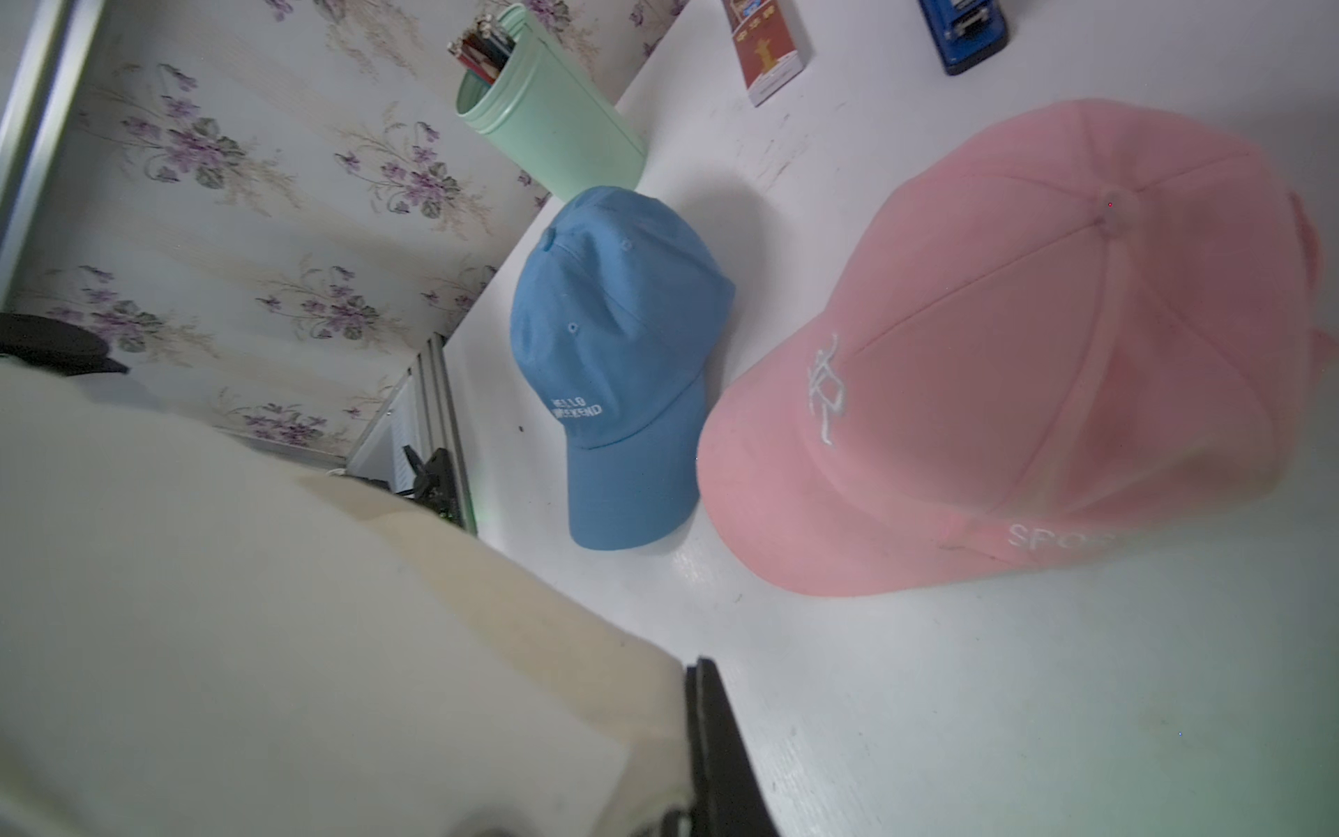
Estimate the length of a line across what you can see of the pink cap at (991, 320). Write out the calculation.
Real size: about 16.8 cm
Endpoints: (934, 165), (1080, 560)
Size in the image = sqrt((1080 - 934)^2 + (560 - 165)^2) = 421 px
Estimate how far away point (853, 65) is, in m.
0.37
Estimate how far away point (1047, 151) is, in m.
0.16
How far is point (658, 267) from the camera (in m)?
0.32
